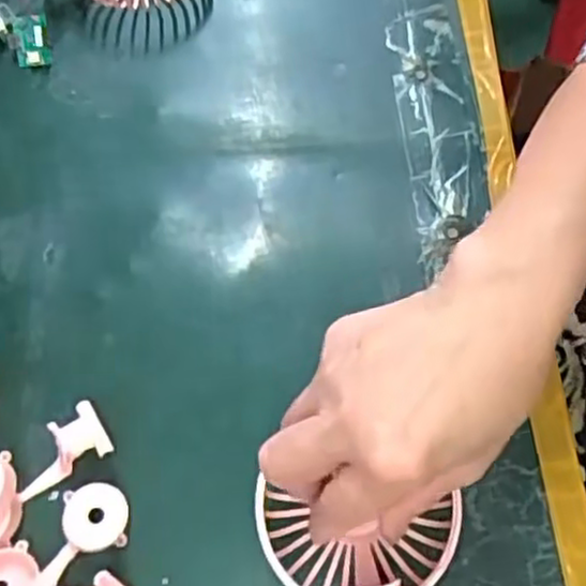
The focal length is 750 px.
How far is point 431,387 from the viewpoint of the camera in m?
0.290

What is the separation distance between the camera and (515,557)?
36.5 cm

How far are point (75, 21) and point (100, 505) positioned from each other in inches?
11.58

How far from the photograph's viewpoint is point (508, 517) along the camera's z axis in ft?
1.217

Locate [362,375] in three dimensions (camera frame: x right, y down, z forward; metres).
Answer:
(0.028, 0.032, 0.303)

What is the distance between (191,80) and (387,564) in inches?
11.66

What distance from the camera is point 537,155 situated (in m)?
0.358

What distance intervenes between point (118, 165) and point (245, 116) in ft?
0.261

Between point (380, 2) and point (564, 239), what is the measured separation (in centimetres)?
23.6

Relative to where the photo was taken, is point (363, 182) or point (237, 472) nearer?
point (237, 472)

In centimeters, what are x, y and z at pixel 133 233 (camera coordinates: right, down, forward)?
(-8.9, -3.5, 42.6)

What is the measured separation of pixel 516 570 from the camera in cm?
36.4

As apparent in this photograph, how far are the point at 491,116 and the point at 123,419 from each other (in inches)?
10.54

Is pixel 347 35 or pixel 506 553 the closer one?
pixel 506 553

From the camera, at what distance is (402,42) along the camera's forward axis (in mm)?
458

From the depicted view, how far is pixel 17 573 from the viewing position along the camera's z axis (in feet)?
1.188

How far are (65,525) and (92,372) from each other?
2.88 inches

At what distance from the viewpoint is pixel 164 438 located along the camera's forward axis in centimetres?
38.8

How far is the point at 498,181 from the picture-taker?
425mm

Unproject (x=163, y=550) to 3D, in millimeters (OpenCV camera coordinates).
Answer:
(-59, 118, 371)

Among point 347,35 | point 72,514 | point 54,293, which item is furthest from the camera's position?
point 347,35

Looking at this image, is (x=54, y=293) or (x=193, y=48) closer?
(x=54, y=293)

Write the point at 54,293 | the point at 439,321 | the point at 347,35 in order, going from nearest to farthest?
the point at 439,321 → the point at 54,293 → the point at 347,35
